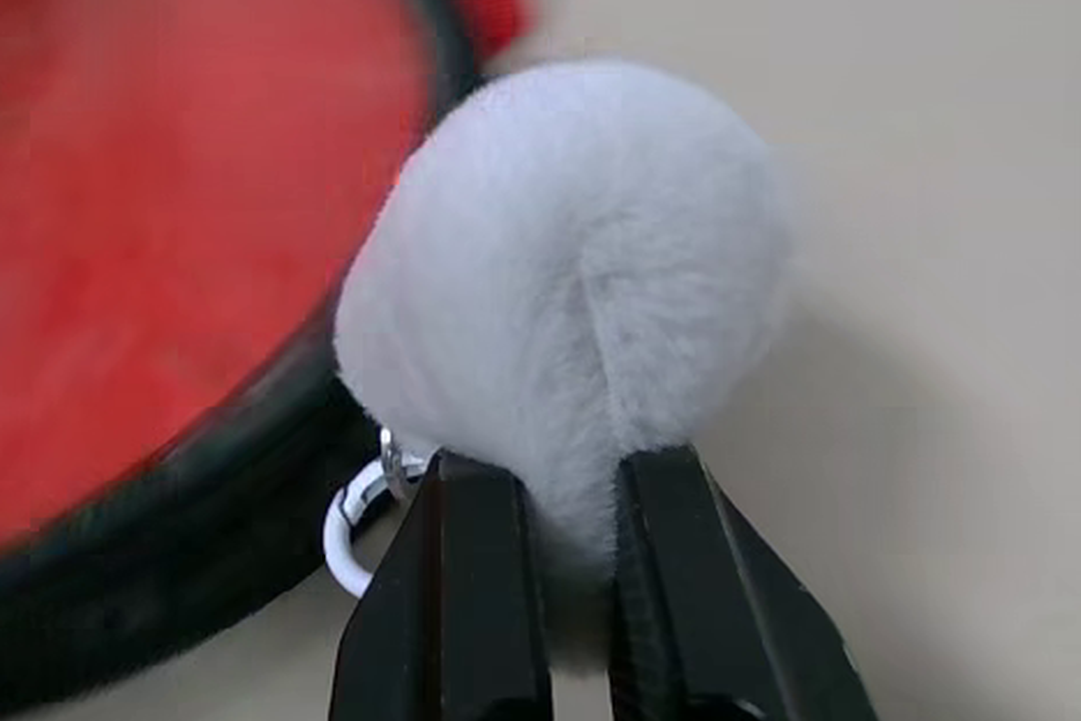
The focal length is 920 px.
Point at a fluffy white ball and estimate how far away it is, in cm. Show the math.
Position in the image: (564, 299)
Edge pixels: (454, 451), (702, 88)
Size in the image = √((702 - 454)² + (451 - 88)²) = 440 px
True size ≈ 4.0 cm
Distance = focal length · true size / size in the image = 920 · 4.0 / 440 = 8.4 cm
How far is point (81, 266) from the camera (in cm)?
14.7
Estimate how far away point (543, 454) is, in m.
0.079
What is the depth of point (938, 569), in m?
0.133
